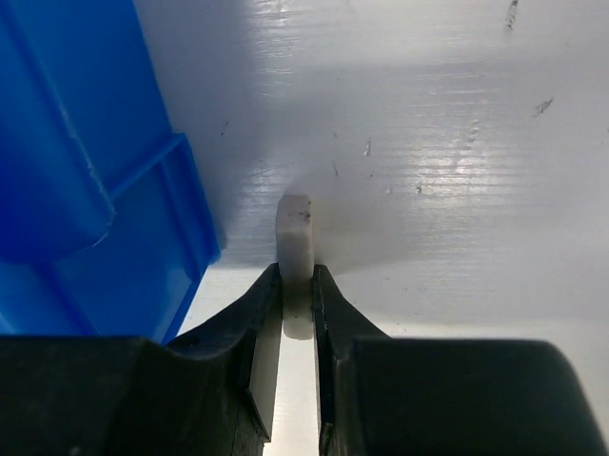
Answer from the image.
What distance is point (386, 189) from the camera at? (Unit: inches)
5 inches
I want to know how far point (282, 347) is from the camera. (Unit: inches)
7 inches
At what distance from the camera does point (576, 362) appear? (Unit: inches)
7 inches
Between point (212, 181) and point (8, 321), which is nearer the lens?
Point (8, 321)
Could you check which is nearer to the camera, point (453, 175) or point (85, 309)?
Point (85, 309)
